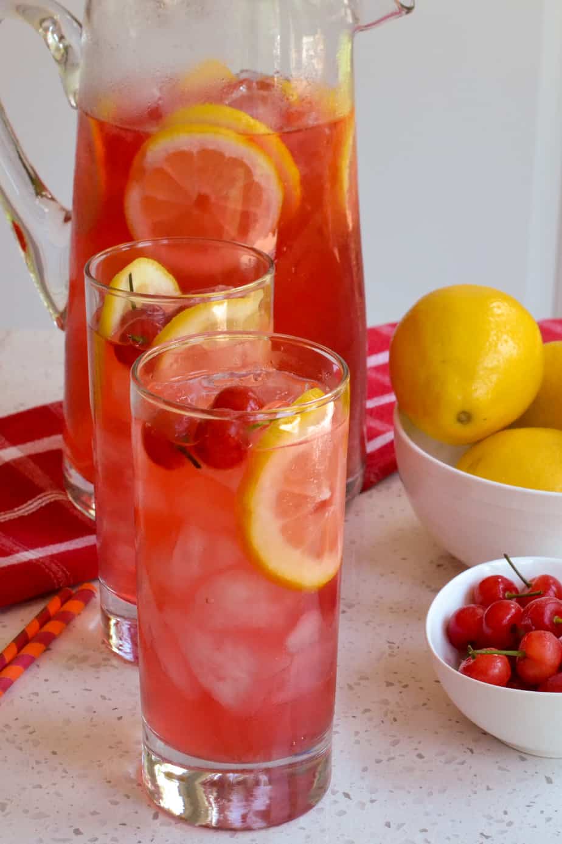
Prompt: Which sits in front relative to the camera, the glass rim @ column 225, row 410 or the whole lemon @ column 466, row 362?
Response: the glass rim

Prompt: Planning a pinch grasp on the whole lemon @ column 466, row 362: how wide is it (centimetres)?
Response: roughly 6.4cm

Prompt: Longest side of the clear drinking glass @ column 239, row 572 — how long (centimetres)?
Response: roughly 16.1cm

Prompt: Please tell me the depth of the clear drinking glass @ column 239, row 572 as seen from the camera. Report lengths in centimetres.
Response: roughly 57.3cm

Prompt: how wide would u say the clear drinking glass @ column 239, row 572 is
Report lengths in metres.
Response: roughly 0.065m

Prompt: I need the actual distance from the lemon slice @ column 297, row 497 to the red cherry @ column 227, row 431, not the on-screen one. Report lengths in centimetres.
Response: roughly 3.5cm

